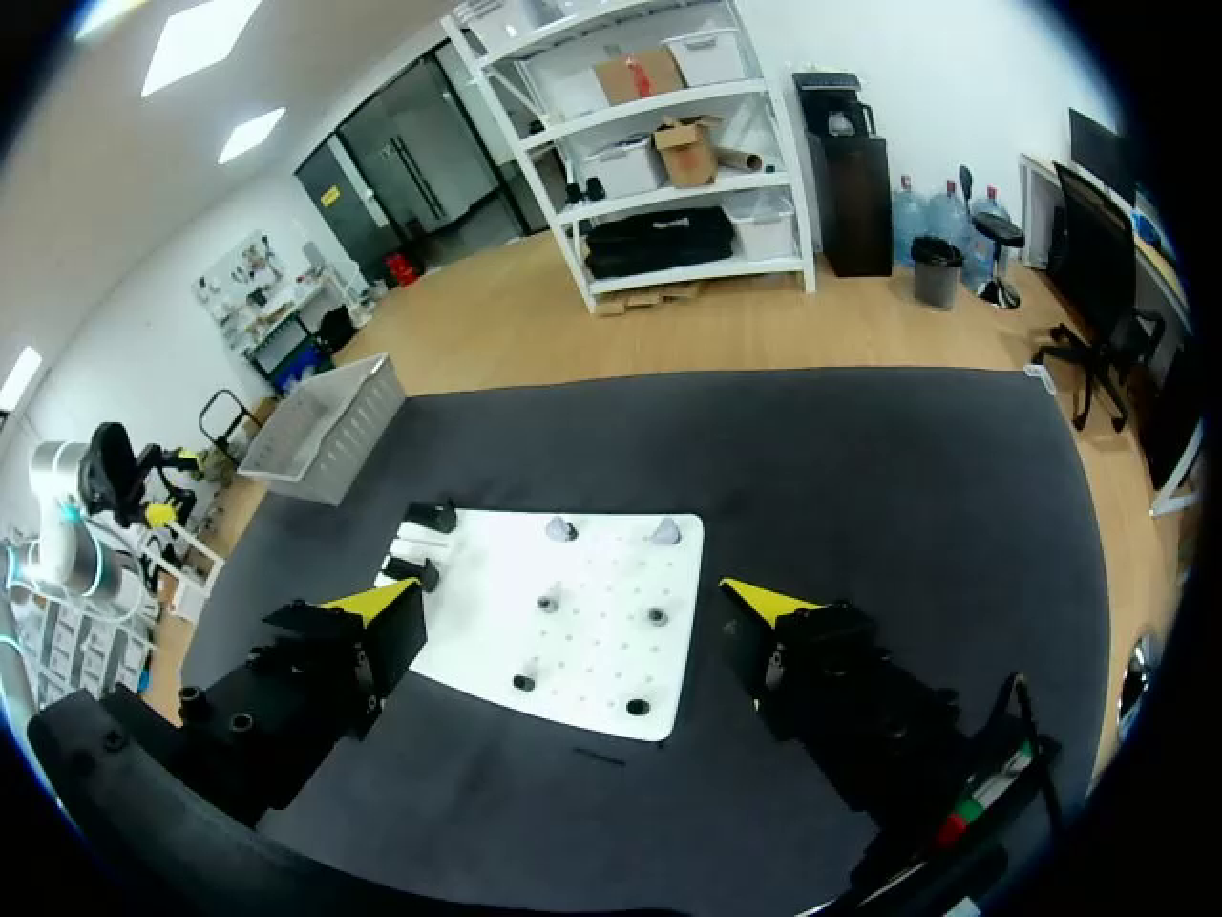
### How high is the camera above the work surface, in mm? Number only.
263

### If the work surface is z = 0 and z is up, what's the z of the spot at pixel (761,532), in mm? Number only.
0

